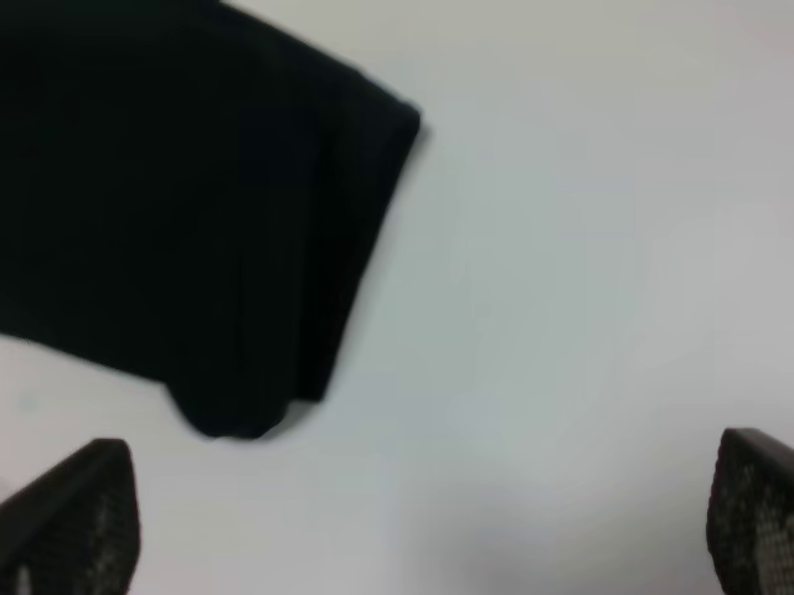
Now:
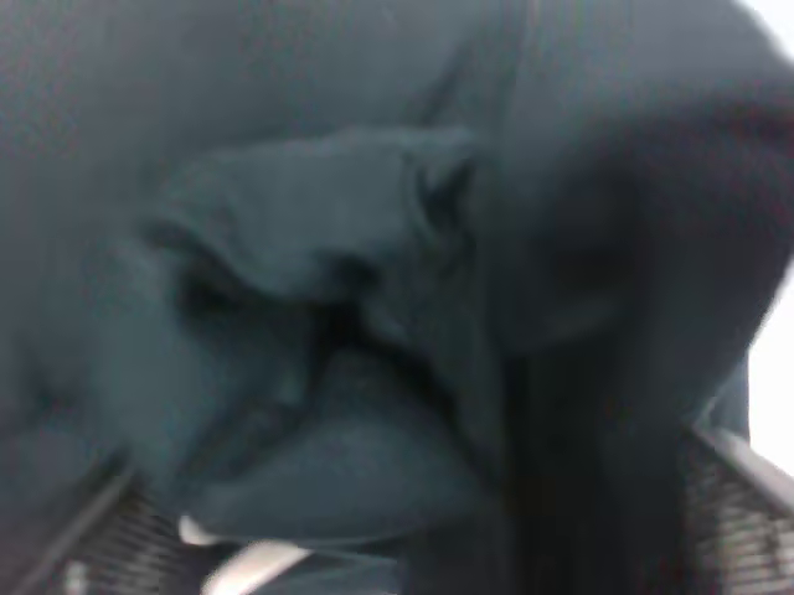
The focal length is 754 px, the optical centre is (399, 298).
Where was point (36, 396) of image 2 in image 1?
out of view
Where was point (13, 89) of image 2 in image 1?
out of view
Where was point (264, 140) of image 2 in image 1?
out of view
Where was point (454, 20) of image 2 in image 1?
out of view
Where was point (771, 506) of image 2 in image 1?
on the gripper
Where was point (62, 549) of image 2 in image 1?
on the gripper
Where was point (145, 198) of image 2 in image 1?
out of view
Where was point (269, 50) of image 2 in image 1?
out of view
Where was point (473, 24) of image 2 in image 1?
out of view
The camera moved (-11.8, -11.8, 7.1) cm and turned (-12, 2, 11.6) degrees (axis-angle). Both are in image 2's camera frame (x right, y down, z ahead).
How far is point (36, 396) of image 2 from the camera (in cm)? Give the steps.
In image 1: out of view, so can't triangulate
Estimated depth ≈ 17.4 cm
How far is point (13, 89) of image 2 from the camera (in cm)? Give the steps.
In image 1: out of view, so can't triangulate
Estimated depth ≈ 16.1 cm
